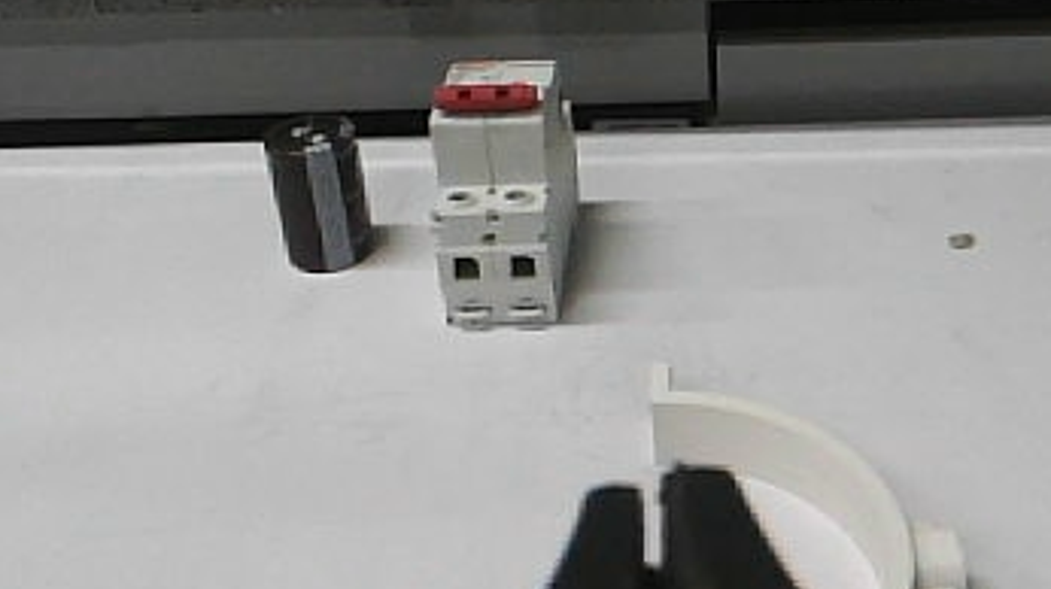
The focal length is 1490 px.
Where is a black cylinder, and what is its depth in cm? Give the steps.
Pixel: (311, 147)
Edges: (305, 116), (335, 268)
Size in the image = √((335 - 305)² + (268 - 116)²) = 155 px
True size ≈ 5.2 cm
Distance = focal length × true size / size in the image = 1490 × 5.2 / 155 = 50.0 cm
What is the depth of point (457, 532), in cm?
38.8
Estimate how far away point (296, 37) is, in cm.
57.5
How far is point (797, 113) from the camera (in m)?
0.585
